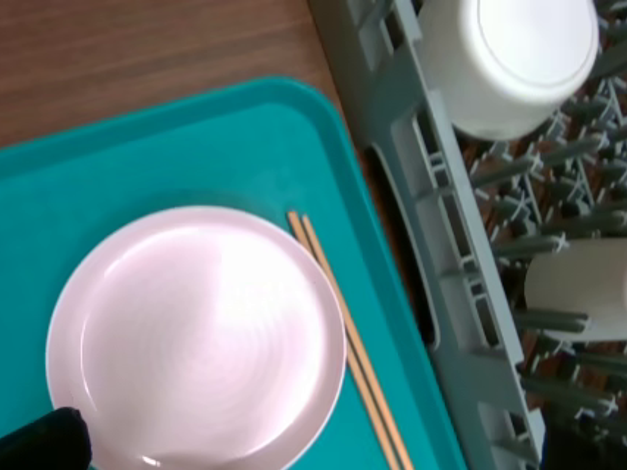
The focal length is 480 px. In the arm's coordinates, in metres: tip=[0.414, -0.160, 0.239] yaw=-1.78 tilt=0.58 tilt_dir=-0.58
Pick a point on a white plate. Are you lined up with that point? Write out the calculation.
White plate: pixel (196, 359)
Spot straight below the gripper: (233, 339)
Offset right in the image ≈ -0.025 m
Offset up in the image ≈ -0.013 m
Image right, in the arm's axes = (cos(yaw), sin(yaw)) = (cos(-1.78), sin(-1.78)) = (-0.208, -0.978)
Image up, in the arm's axes = (-sin(yaw), cos(yaw)) = (0.978, -0.208)
Move = offset right · image right + offset up · image up = -0.025 · (-0.208, -0.978) + (-0.013) · (0.978, -0.208) = (-0.008, 0.027) m
Target = tip + move = (0.414, -0.160) + (-0.008, 0.027) = (0.406, -0.133) m
Length of the move = √((-0.008)² + 0.027²) = 0.028 m
Lined up (within 0.02 m)? 0.028 ≥ 0.02, so no
